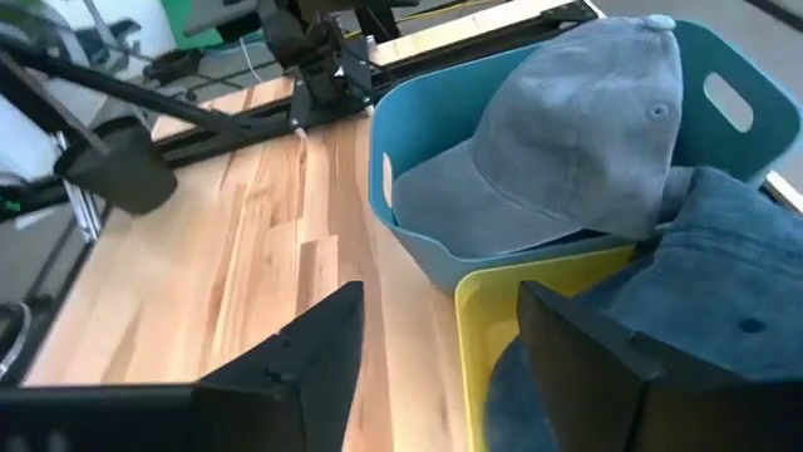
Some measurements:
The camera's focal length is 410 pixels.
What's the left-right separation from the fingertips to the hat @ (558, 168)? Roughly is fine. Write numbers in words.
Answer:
nine centimetres to the right
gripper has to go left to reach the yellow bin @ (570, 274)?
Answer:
no
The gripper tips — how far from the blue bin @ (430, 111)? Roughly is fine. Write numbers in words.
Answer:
thirty-one centimetres
